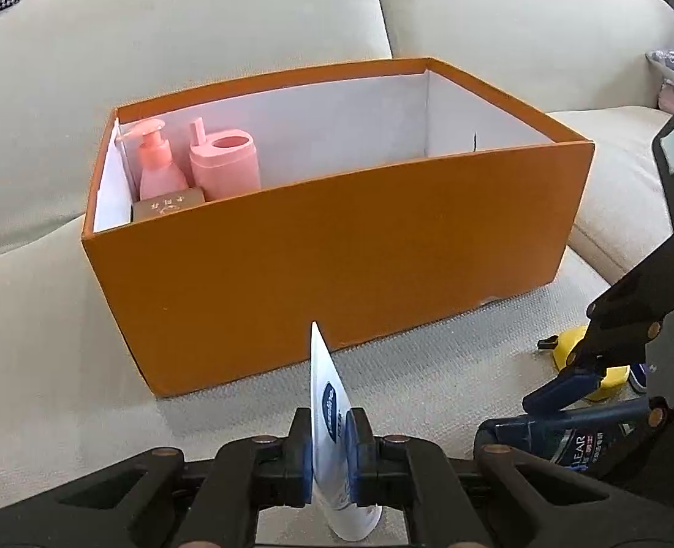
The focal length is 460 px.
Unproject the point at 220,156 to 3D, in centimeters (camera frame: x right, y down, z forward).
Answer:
(-8.7, -9.0, 33.3)

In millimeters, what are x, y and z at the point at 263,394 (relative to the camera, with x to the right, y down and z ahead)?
(-43, 69, 258)

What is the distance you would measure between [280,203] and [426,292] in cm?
11.4

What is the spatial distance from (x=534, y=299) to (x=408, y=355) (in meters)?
0.11

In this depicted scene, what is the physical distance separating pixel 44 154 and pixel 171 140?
200 millimetres

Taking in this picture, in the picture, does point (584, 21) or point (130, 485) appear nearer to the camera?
point (130, 485)

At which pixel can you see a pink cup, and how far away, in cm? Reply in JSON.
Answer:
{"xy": [227, 166], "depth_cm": 33.8}

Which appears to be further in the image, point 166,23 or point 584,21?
point 584,21

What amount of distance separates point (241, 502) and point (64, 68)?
1.666ft

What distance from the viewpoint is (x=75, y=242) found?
39.0 cm

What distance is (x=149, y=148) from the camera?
32.3 cm

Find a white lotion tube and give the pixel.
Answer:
[328, 393]

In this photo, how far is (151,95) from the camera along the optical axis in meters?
0.45

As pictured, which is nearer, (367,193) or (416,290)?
(367,193)

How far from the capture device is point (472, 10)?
569 millimetres

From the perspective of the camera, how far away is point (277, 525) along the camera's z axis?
195mm

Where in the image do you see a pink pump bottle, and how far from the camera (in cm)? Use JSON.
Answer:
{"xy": [159, 166], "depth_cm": 33.1}

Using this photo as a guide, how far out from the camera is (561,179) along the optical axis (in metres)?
0.24

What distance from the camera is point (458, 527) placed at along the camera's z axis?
6.3cm

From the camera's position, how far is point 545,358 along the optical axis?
275mm

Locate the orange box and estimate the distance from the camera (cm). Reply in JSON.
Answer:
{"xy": [334, 258], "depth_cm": 22.5}
